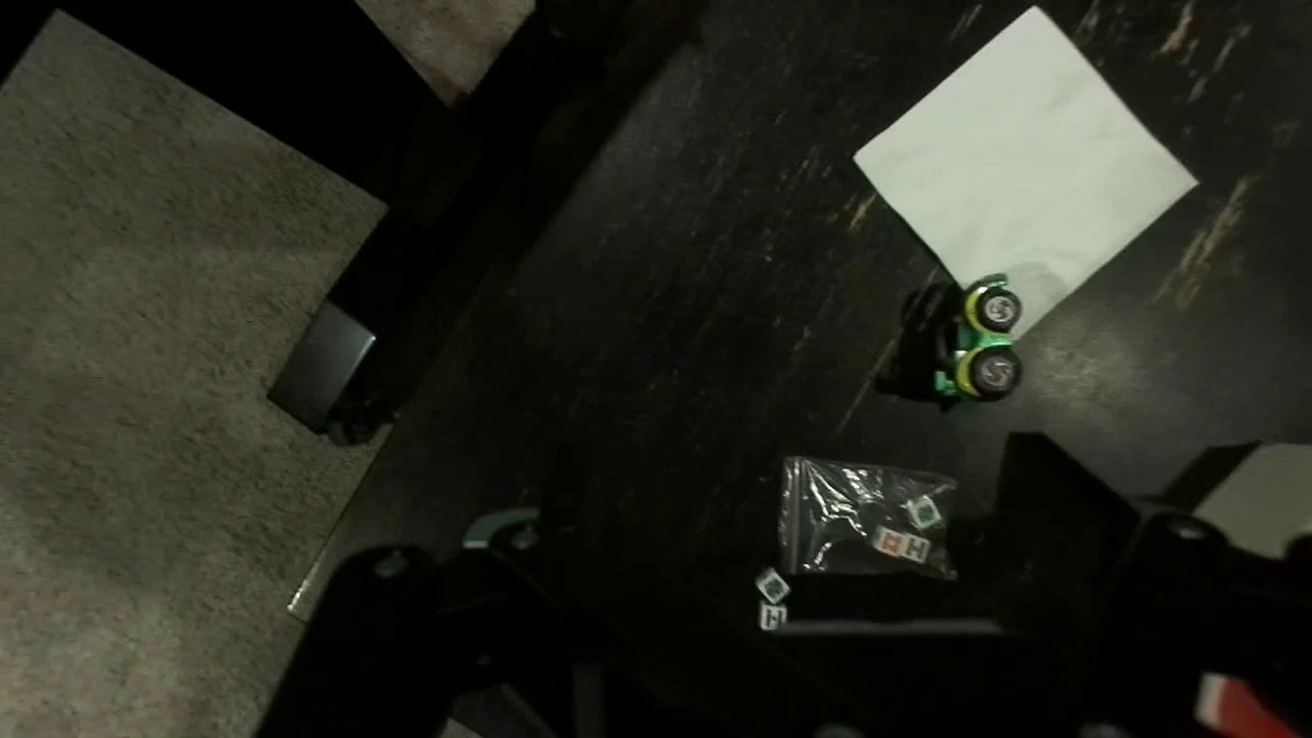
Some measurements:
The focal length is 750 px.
Q1. Which is the bigger of the two objects in reality, the plastic bag or the small green toy? Use a full sentence.
A1. Comparing the plastic bag with the small green toy by longest dimension, the larger is the plastic bag.

Q2. gripper aperture needed for the plastic bag? Use a full sentence.
A2. The plastic bag is roughly 7.2 centimeters across.

Q3. Along the viewing direction, how far away is the small green toy? Use a full sentence.
A3. From the look of it, the small green toy is 44.9 centimeters from the camera.

Q4. What's the 3D distance the plastic bag located at x=863, y=516 to the small green toy located at x=977, y=375? Use a full sentence.
A4. The distance from the plastic bag located at x=863, y=516 to the small green toy located at x=977, y=375 is 12.0 centimeters.

Q5. What depth would a depth sensor at the camera report for the plastic bag? Use a full sentence.
A5. The z-distance from the camera to the plastic bag is 50.1 centimeters.

